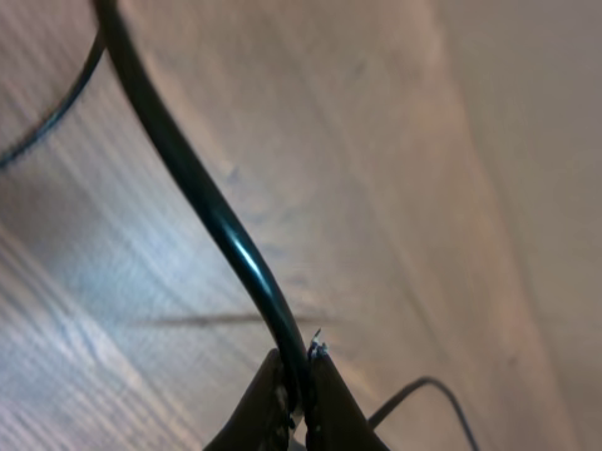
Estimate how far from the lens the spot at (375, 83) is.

33.9 centimetres

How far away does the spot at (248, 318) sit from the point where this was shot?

28.3 centimetres

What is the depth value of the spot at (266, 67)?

28.1 centimetres

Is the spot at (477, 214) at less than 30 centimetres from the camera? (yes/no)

no

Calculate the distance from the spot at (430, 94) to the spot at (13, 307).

35.9 centimetres

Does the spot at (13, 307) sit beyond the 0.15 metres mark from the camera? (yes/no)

yes

